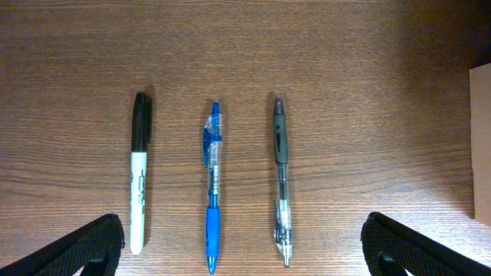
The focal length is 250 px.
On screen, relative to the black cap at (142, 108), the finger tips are lower.
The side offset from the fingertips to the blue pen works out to 28 millimeters to the left.
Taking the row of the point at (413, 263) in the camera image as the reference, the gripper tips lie above it.
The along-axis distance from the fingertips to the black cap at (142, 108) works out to 126 millimeters.
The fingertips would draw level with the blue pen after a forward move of 119 millimeters.
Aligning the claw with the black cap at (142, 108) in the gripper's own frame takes 86 millimeters to the left and 4 millimeters up.
